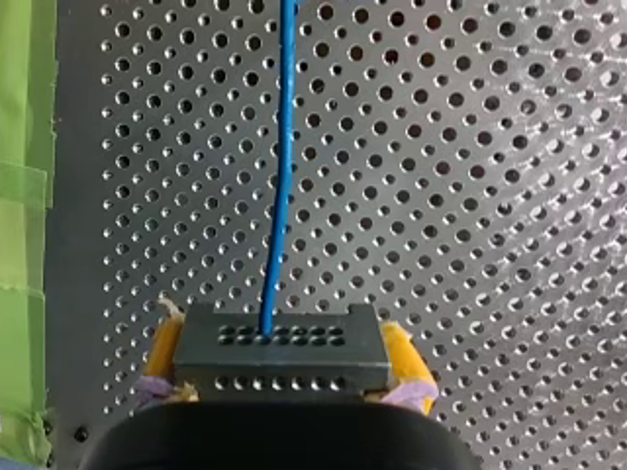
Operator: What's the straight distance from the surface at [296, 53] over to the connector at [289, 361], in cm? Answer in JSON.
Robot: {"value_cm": 26.9}
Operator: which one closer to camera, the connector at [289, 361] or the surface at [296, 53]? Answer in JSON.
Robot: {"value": "connector at [289, 361]"}
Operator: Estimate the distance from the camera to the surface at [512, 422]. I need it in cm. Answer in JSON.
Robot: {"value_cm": 40.9}
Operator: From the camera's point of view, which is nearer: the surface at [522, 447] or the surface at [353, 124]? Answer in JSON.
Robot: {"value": "surface at [353, 124]"}
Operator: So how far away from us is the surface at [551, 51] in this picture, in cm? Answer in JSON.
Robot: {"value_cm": 33.9}
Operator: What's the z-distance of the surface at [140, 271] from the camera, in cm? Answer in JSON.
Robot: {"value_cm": 39.9}
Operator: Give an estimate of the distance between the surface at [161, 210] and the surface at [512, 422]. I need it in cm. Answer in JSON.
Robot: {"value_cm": 27.6}
